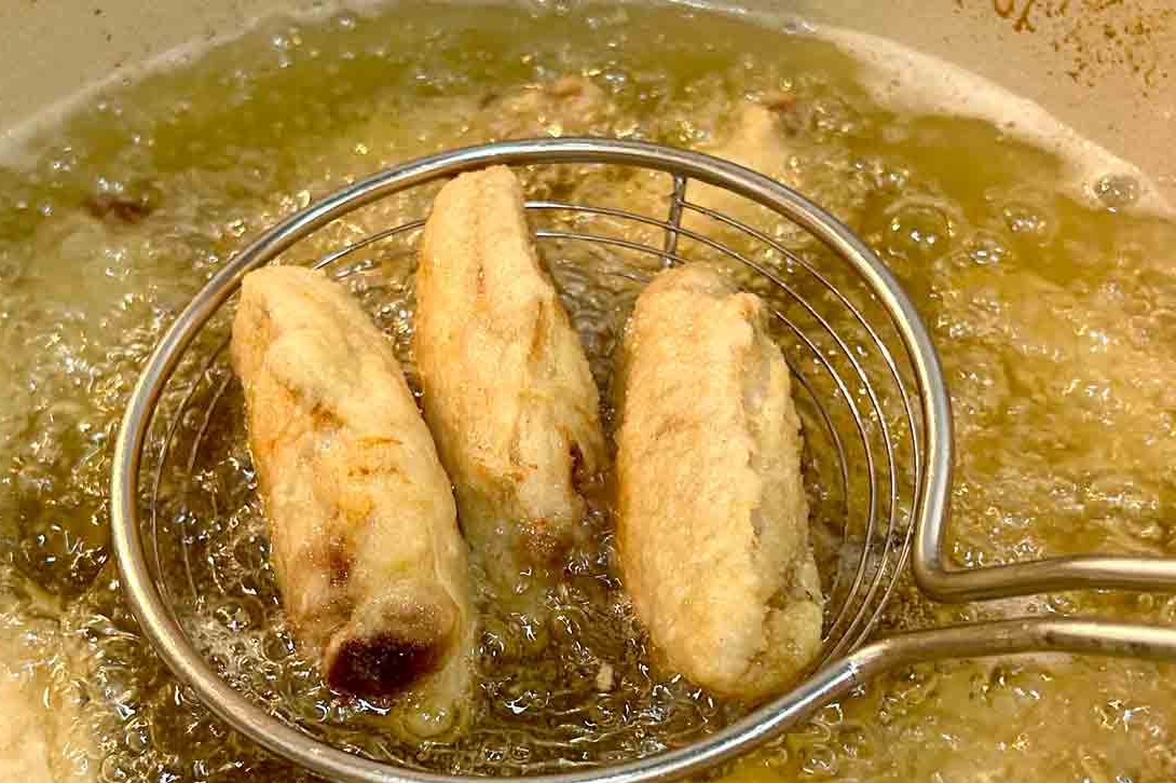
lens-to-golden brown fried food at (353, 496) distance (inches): 14
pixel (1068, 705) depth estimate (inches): 15
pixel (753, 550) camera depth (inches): 14
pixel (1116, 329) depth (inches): 17
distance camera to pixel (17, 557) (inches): 16
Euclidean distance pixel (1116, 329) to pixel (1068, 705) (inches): 3
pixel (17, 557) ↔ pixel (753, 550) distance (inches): 5
